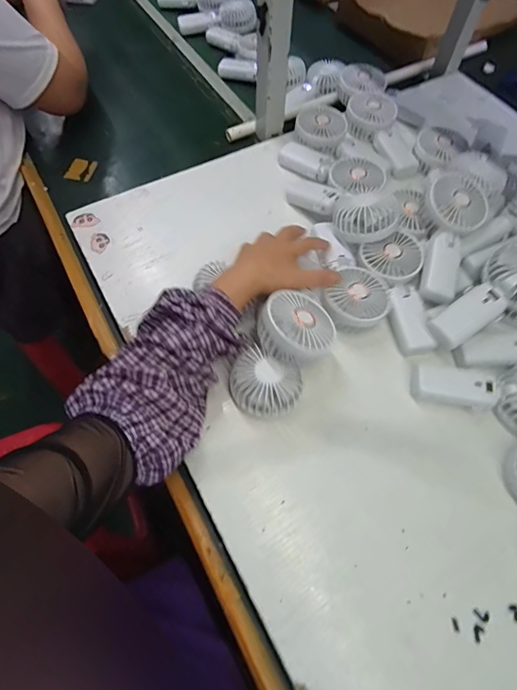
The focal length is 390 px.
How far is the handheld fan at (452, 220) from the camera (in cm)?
52.4
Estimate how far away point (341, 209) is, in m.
0.543
